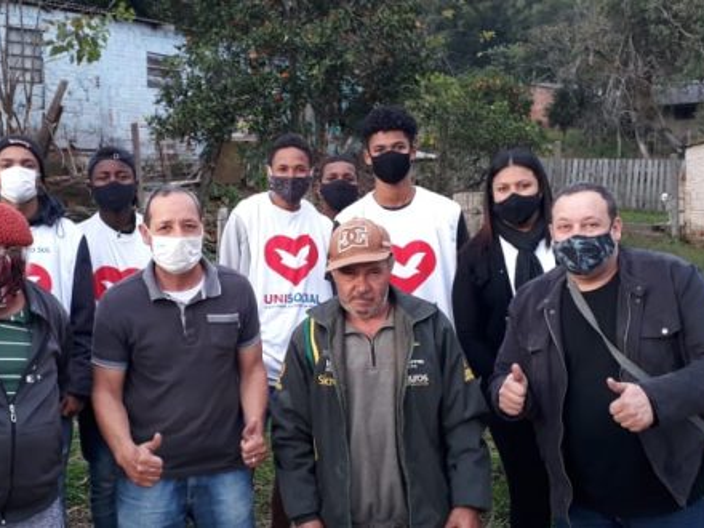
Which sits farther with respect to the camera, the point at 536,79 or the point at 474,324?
the point at 536,79

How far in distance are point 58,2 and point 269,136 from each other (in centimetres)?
692

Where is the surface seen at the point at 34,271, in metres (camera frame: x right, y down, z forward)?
(-1.19, 0.03, 3.89)

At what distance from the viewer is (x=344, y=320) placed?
3.34 metres

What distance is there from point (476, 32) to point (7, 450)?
37557mm

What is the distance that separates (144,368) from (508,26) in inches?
1514

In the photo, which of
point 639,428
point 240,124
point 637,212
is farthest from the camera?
point 637,212

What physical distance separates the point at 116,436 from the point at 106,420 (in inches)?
2.6

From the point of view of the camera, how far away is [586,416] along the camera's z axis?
3.26 metres

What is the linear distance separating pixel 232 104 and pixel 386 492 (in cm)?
1040

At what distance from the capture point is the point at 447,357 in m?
3.34

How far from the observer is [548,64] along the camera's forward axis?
31.6 meters

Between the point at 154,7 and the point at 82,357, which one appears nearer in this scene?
the point at 82,357

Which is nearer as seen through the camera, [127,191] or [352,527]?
[352,527]

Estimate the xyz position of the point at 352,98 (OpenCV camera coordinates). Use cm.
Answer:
(1, -214, 1353)

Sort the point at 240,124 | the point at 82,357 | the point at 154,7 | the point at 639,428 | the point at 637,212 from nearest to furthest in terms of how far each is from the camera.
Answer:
the point at 639,428, the point at 82,357, the point at 240,124, the point at 154,7, the point at 637,212

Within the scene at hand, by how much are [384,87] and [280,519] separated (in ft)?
31.7

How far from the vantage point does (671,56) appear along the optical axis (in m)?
27.9

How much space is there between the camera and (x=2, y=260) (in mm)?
3092

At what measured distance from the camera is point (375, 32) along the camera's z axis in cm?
1295

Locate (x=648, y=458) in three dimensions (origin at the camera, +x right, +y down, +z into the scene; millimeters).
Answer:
(896, 588, 3191)

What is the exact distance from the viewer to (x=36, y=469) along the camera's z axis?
10.3ft

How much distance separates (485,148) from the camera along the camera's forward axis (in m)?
15.9
